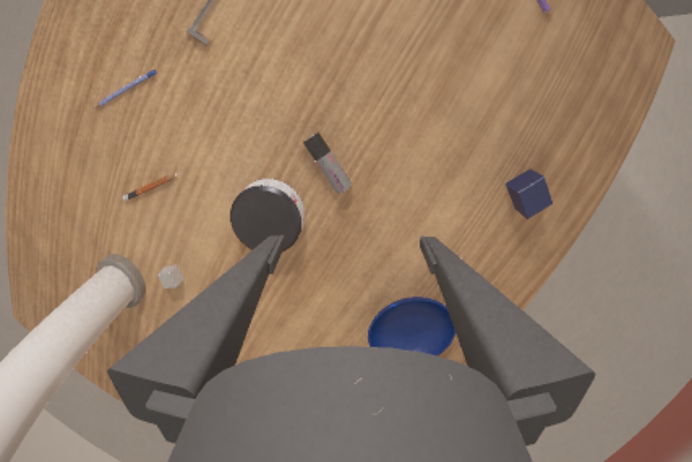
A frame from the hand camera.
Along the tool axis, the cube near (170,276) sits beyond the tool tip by 21.7 cm.
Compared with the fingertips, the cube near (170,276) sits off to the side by 24.8 cm to the left.
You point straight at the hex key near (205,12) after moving 16.9 cm to the left and 16.9 cm up.
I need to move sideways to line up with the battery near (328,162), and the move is 2.6 cm to the left.
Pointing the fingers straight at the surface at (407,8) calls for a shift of 6.0 cm to the right and 16.3 cm up.
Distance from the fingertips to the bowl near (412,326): 35.0 cm.
